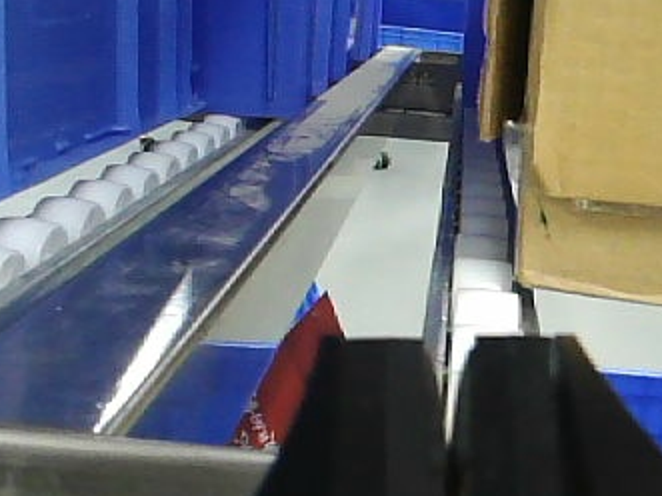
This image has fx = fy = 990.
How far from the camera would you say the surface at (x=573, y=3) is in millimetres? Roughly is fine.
The camera is 300 millimetres from the surface at (x=573, y=3).
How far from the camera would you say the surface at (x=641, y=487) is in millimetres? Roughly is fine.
The camera is 82 millimetres from the surface at (x=641, y=487).
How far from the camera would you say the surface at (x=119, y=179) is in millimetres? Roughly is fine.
The camera is 422 millimetres from the surface at (x=119, y=179).
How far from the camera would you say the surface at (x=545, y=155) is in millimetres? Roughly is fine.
The camera is 312 millimetres from the surface at (x=545, y=155).
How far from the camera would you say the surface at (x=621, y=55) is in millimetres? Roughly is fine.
The camera is 301 millimetres from the surface at (x=621, y=55).
